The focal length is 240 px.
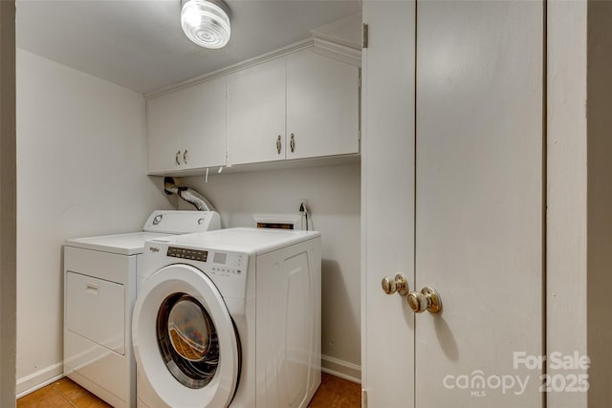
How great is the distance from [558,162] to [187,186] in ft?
8.23

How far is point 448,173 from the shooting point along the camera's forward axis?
1.93 feet

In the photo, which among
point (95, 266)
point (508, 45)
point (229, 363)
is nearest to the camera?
point (508, 45)

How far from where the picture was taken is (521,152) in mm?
453

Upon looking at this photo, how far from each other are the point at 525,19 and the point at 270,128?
1301 millimetres

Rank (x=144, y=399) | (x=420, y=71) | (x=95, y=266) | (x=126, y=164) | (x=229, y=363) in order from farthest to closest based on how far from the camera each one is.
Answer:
1. (x=126, y=164)
2. (x=95, y=266)
3. (x=144, y=399)
4. (x=229, y=363)
5. (x=420, y=71)

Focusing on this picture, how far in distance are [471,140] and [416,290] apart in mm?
407

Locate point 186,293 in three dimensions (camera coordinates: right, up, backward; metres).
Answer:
(-0.56, -0.42, -1.13)

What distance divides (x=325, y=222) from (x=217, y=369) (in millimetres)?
1065

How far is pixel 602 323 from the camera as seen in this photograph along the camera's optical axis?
0.36 meters

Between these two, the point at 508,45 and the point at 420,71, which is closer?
the point at 508,45

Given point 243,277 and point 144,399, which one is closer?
point 243,277

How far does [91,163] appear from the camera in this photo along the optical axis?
183 centimetres

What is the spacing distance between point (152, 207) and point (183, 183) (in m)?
0.35

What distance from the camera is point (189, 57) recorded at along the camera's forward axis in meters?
1.62

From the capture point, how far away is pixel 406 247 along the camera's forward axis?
69cm

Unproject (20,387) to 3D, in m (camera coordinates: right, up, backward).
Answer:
(-1.79, -1.15, -1.50)

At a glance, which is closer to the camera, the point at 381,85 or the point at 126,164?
the point at 381,85

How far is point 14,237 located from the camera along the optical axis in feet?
0.97

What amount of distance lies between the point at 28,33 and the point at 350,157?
200 cm

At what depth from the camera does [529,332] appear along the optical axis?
17.4 inches

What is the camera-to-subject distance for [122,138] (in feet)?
6.61

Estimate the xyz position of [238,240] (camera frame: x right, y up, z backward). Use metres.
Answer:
(-0.36, -0.20, -1.29)
